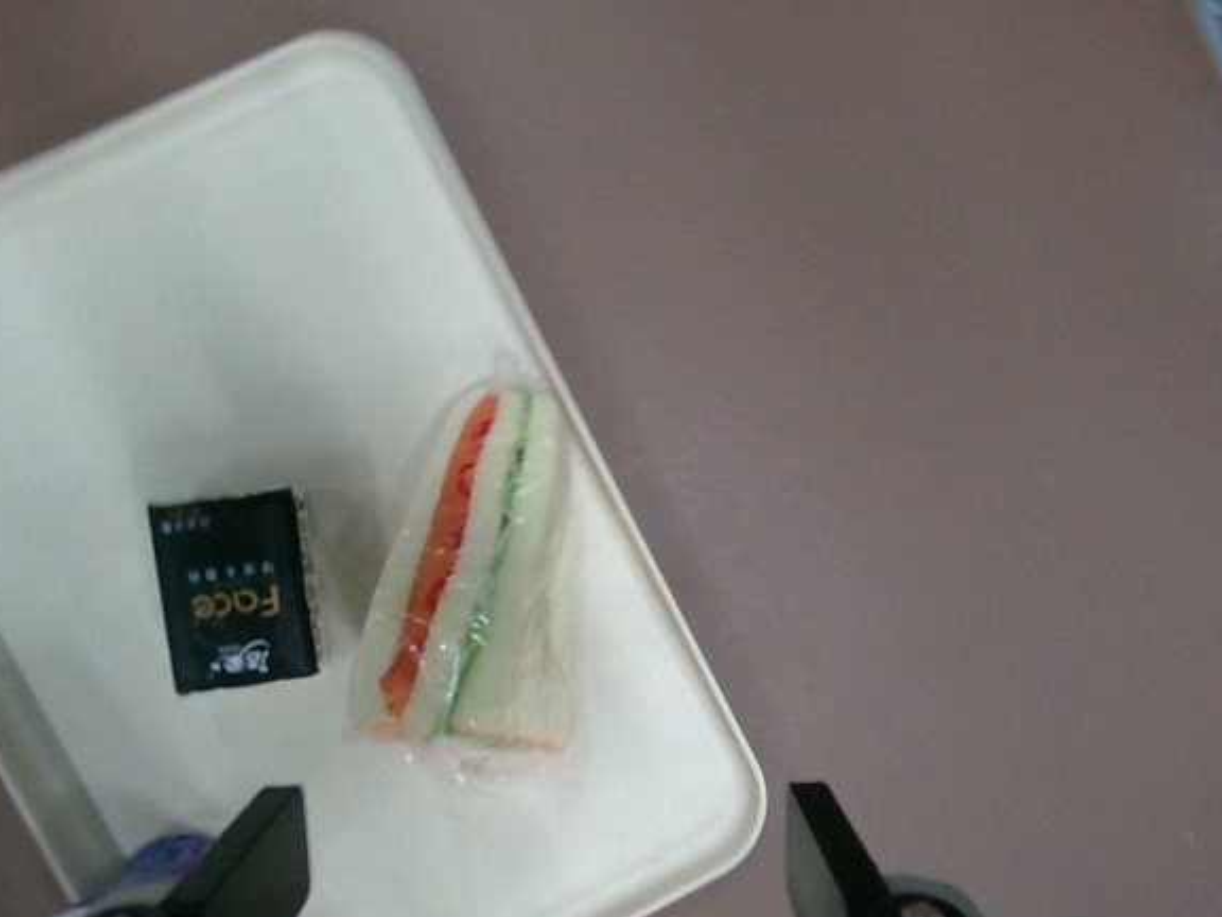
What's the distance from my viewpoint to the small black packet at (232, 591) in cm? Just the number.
30.5
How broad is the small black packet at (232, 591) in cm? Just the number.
5.4
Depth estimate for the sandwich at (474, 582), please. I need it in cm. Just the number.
32.4
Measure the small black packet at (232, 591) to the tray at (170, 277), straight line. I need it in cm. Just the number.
13.2
